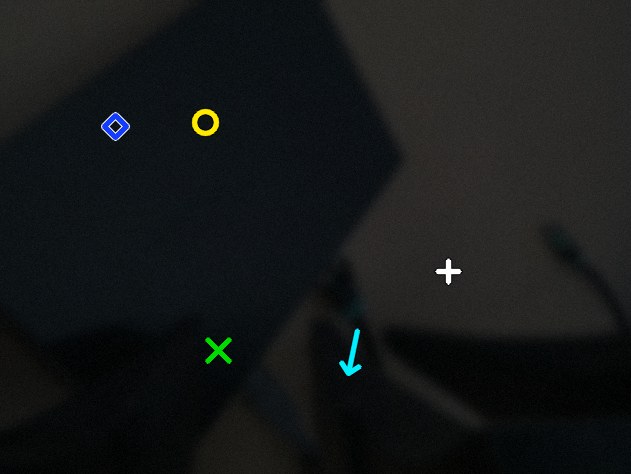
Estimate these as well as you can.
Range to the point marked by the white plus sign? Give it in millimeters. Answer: approximately 309mm
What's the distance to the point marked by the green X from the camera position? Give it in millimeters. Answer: approximately 169mm
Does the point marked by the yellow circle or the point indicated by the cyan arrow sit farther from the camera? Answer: the point marked by the yellow circle
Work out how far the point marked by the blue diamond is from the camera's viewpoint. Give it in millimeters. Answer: approximately 150mm
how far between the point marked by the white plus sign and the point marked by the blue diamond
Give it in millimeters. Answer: approximately 208mm
